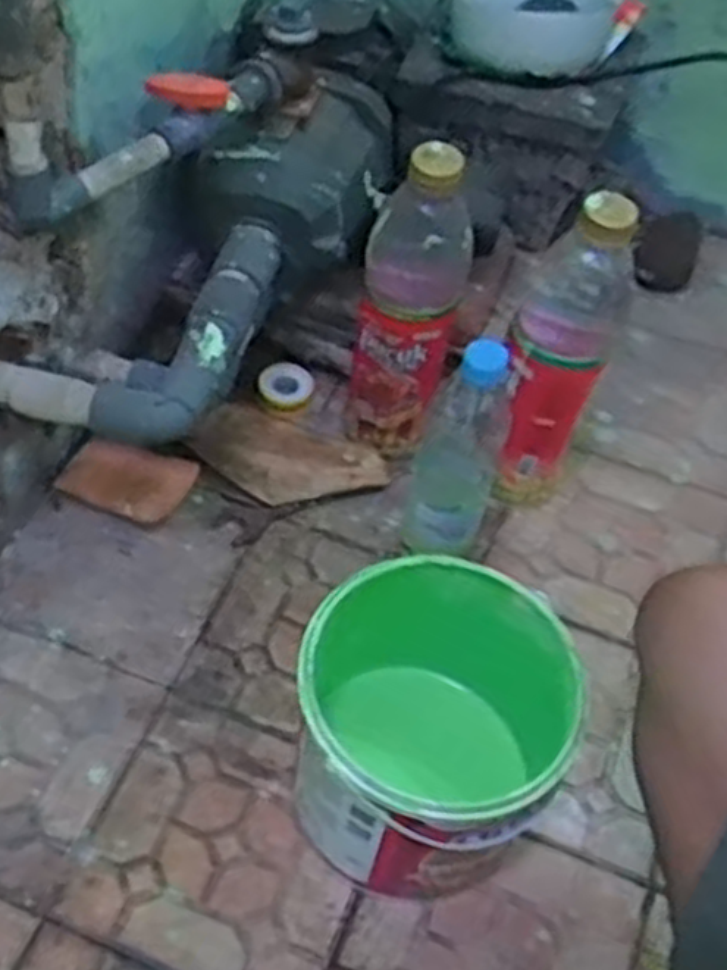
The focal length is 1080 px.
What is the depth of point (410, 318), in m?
0.885
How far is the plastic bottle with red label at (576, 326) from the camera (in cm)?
90.4
